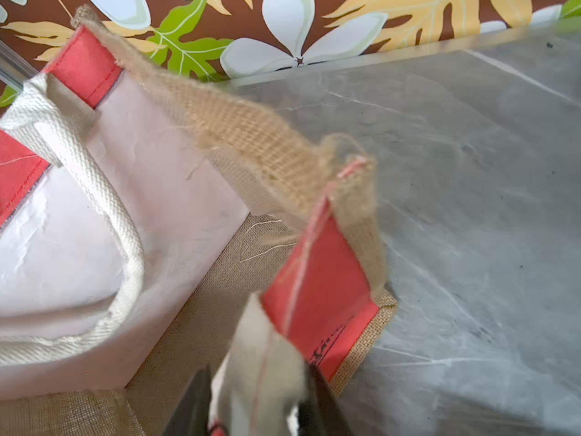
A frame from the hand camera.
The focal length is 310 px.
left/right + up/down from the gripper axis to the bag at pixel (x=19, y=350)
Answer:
left by 13.9 cm, down by 6.5 cm
